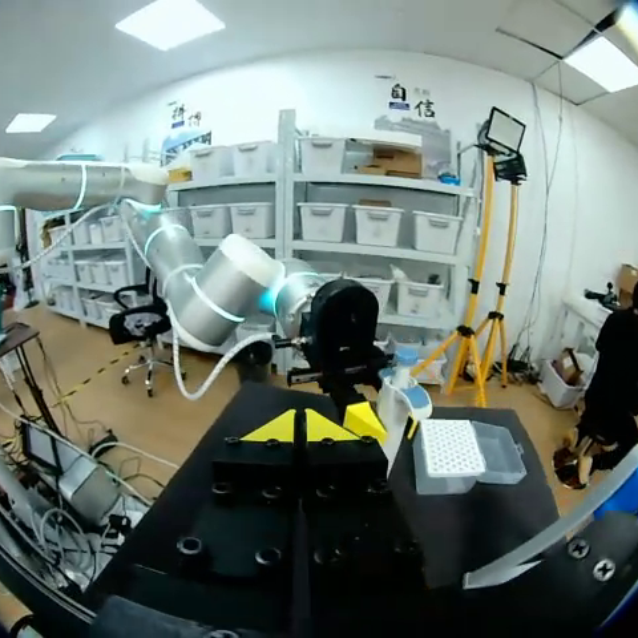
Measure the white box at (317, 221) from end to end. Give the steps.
Actual size ≈ 24.3 cm
Opposite edges: (301, 221), (342, 223)
Size in the image = √((342 - 301)² + (223 - 221)²) = 41 px
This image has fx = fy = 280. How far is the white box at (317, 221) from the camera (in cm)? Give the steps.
Distance = focal length × actual size / size in the image = 280 × 24.3 / 41 = 166.0 cm
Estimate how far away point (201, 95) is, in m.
1.914
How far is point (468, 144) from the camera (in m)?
1.578
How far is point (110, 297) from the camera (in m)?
2.492
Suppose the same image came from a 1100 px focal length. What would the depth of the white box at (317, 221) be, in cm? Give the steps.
Distance = focal length × actual size / size in the image = 1100 × 24.3 / 41 = 652.0 cm
